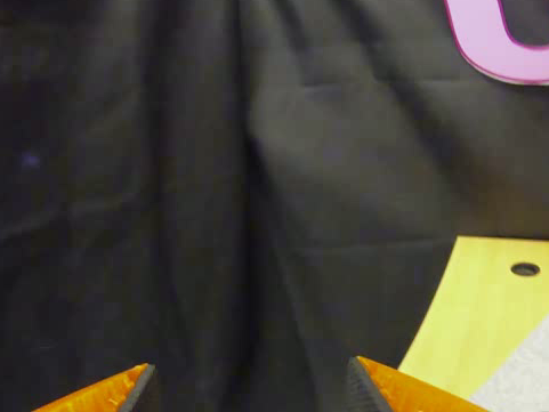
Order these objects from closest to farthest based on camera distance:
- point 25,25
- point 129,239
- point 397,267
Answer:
1. point 25,25
2. point 129,239
3. point 397,267

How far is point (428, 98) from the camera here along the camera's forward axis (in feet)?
1.962

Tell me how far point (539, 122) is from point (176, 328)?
0.757 metres

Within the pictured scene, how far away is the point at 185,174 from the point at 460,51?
1.765 feet

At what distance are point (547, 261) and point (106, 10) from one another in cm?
83.9

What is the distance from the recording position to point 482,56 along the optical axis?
20.36 inches

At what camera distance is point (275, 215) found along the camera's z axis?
74.6 centimetres

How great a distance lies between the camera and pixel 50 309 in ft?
1.272

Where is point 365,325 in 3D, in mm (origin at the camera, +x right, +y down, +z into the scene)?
(211, 309, 775)

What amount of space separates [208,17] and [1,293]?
588mm

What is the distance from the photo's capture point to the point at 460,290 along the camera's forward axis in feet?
1.640

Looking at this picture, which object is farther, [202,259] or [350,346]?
[350,346]

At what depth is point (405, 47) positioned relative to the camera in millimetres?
579

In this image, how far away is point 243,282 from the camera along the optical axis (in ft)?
2.234

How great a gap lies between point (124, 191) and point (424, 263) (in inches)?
23.01

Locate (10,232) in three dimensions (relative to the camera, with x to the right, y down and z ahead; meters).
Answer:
(-0.307, 0.035, 0.345)

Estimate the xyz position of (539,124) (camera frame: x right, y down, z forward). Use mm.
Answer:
(473, -162, 509)

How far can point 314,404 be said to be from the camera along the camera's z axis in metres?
0.890

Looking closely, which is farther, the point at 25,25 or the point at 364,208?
the point at 364,208

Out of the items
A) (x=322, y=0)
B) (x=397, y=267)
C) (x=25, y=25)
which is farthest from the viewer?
(x=397, y=267)

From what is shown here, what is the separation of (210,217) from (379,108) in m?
0.386

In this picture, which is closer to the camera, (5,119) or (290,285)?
(5,119)

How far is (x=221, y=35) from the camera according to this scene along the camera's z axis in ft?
1.927
